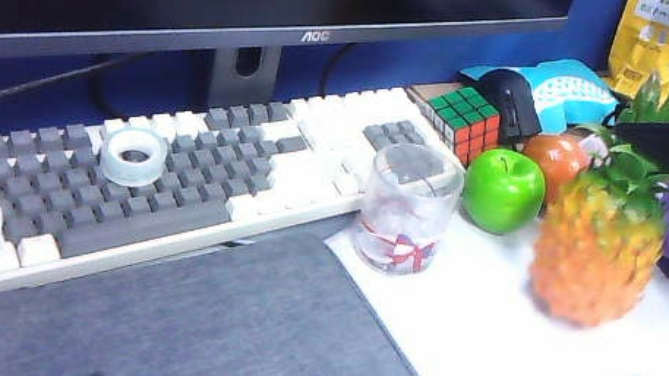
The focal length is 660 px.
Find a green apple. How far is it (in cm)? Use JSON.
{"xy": [504, 190], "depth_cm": 62.8}
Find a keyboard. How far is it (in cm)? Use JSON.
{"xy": [167, 167], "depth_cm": 53.8}
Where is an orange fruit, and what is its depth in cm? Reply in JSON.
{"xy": [557, 161], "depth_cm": 68.5}
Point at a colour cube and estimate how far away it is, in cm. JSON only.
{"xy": [457, 120], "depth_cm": 67.9}
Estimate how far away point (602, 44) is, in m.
0.985
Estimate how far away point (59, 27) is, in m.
0.402
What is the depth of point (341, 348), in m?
0.459
